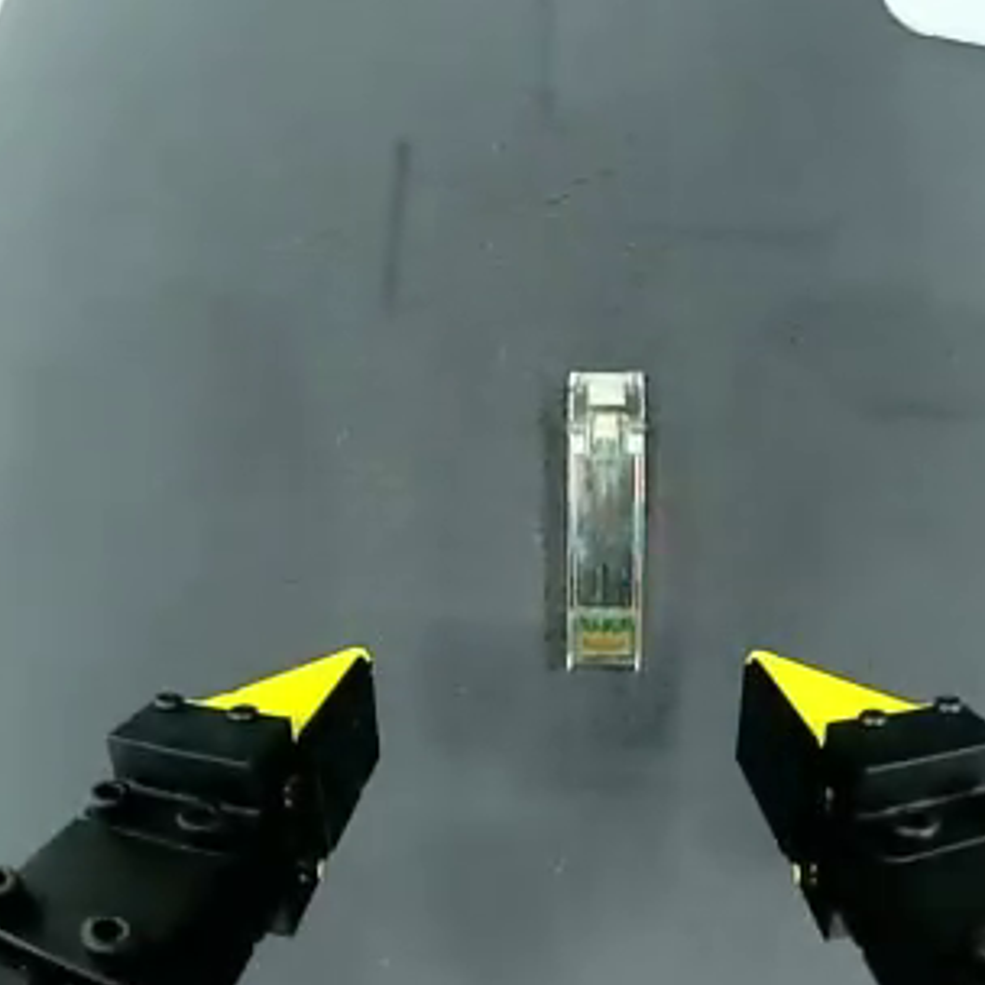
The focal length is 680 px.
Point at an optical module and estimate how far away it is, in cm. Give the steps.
Location: (604, 520)
Endpoints: (604, 374), (604, 669)
Apparent span = 669 − 374 = 295 px
True span ≈ 5.8 cm
Distance = focal length × true span ÷ apparent span = 680 × 5.8 ÷ 295 = 13.4 cm
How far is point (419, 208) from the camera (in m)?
0.142
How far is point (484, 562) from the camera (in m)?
0.133
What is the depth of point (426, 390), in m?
0.137
